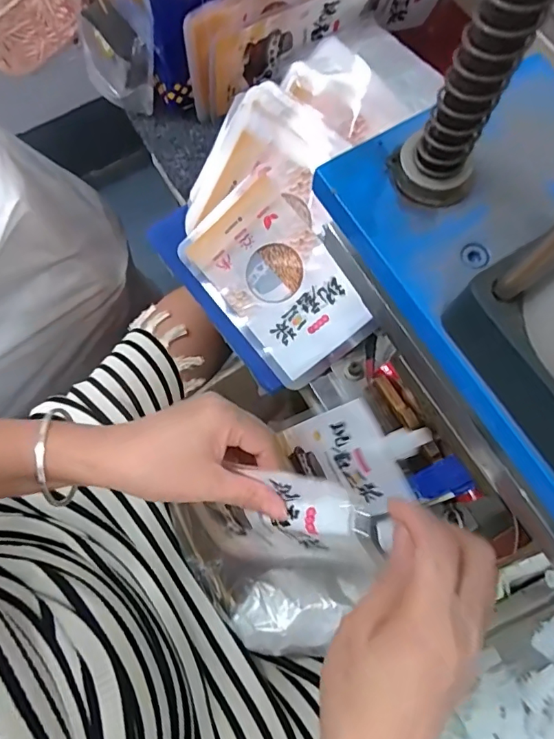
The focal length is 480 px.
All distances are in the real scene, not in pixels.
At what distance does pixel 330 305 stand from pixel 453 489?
171 mm

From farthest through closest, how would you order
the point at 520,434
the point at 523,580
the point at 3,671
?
the point at 523,580, the point at 3,671, the point at 520,434

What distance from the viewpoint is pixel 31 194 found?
0.535 m

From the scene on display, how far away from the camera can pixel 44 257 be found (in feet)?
1.918

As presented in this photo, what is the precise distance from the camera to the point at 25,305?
60.8cm

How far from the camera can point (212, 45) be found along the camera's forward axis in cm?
40.9

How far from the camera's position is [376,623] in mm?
226

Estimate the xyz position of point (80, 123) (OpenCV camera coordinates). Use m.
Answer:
(-0.452, -0.562, 1.073)

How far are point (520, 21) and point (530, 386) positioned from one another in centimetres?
10.8

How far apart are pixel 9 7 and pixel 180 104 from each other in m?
0.177

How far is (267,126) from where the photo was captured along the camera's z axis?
405 mm

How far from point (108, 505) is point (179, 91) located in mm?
415

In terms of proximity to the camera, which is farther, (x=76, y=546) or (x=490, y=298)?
(x=76, y=546)

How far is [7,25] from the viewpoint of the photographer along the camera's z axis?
0.455 m

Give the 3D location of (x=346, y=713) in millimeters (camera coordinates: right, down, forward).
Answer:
(30, 154, 214)

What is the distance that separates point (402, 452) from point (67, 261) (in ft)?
1.591

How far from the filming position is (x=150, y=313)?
582 mm

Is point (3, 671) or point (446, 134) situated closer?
point (446, 134)

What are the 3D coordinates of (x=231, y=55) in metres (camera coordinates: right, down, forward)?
(-0.042, -0.278, 0.426)

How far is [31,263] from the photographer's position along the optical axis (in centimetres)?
58.1

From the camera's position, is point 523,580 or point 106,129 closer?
point 523,580

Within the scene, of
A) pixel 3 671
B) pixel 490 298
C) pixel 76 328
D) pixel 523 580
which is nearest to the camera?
pixel 490 298

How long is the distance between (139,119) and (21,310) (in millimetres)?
288
